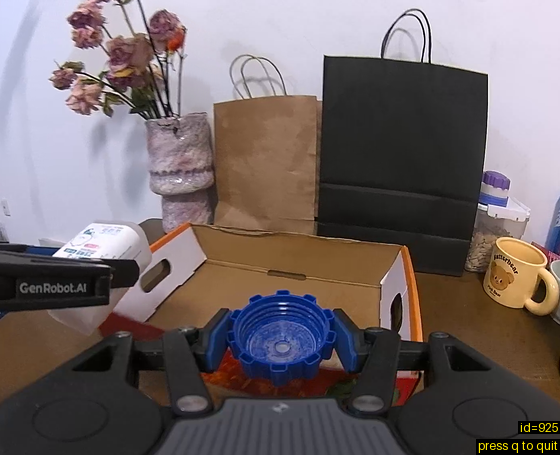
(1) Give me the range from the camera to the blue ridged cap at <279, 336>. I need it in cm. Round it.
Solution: 13 centimetres.
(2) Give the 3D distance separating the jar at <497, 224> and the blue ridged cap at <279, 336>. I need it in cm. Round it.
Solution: 44 centimetres.
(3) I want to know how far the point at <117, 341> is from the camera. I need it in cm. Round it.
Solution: 8 centimetres.
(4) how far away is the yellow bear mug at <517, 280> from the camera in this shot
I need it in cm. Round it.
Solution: 32 centimetres.
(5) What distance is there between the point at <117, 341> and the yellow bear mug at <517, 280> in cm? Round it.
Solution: 46 centimetres.
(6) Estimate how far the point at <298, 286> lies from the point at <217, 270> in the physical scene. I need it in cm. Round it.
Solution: 13 centimetres.
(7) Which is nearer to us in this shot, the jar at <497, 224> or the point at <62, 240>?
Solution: The jar at <497, 224>.
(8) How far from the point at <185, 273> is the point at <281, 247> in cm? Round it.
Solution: 15 centimetres.
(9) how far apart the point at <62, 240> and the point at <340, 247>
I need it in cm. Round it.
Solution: 108 centimetres.
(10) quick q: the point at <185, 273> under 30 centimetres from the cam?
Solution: No.
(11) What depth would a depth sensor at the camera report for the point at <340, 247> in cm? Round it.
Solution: 41 centimetres.
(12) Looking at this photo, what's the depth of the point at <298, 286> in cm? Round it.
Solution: 42 centimetres.
